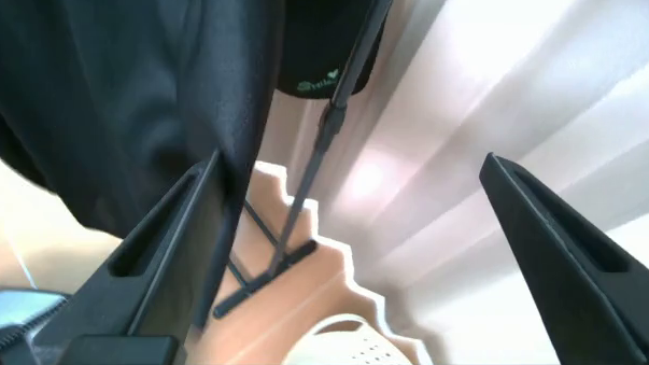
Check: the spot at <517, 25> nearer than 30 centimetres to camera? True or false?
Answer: False
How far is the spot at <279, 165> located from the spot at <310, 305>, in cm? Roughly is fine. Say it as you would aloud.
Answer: Fifty-two centimetres
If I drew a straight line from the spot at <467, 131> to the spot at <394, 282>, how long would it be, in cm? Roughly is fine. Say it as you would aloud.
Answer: Fifty-nine centimetres
